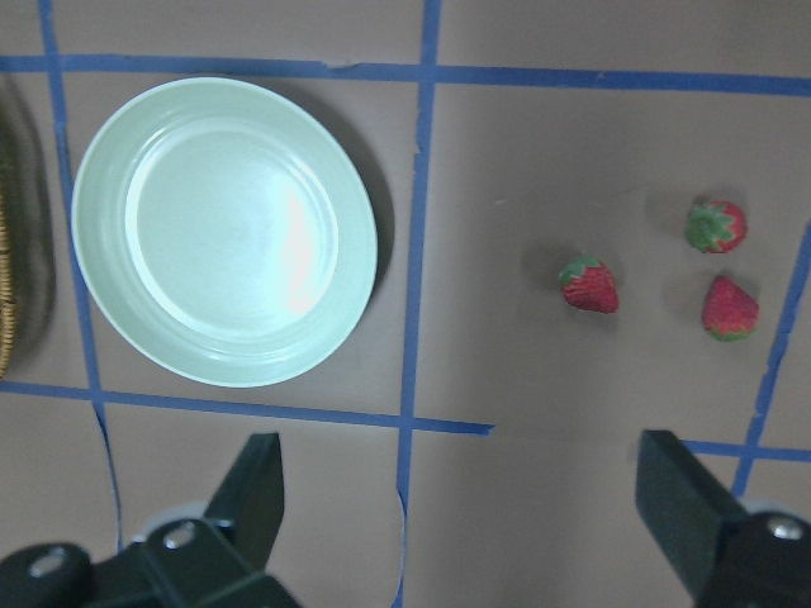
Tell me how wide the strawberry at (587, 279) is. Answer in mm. 31 mm
